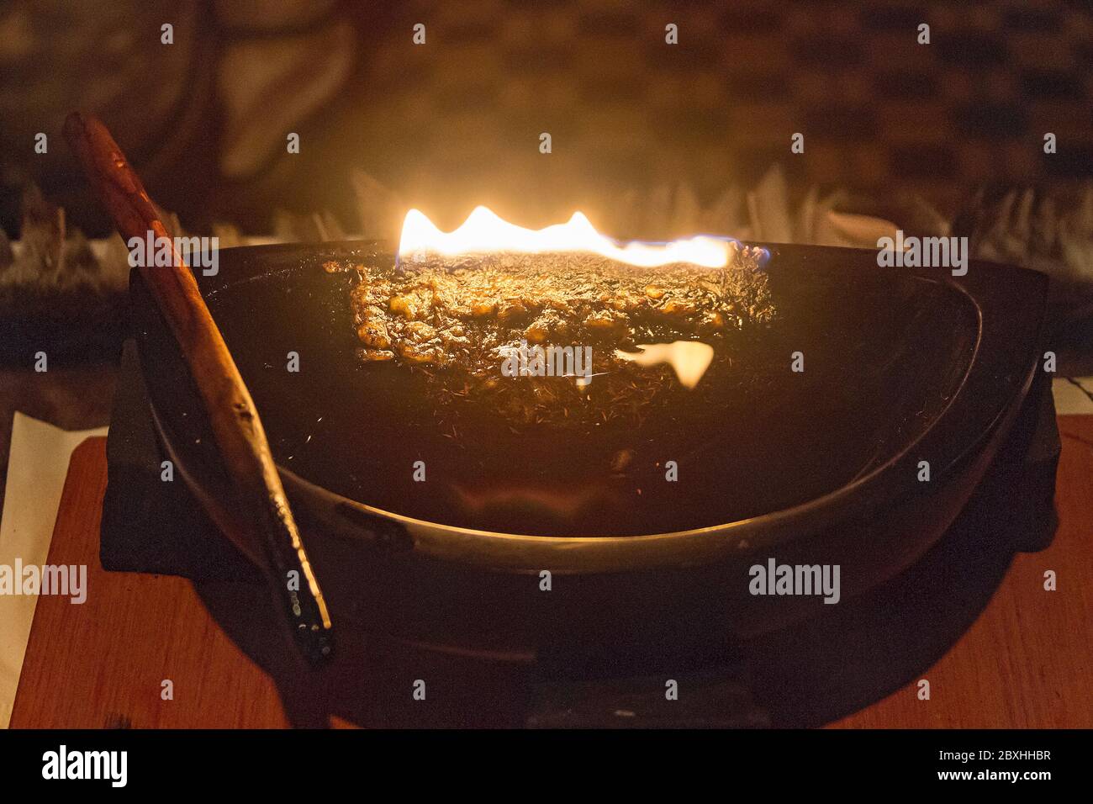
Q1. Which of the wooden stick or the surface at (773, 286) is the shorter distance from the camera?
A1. The wooden stick.

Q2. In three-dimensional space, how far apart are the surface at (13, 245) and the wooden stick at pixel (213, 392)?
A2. ~26.6 centimetres.

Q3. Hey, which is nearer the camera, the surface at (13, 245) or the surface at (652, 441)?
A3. The surface at (652, 441).

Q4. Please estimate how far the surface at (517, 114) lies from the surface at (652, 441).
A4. ~27.9 centimetres.

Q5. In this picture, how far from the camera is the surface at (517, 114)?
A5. ~88.4 centimetres.

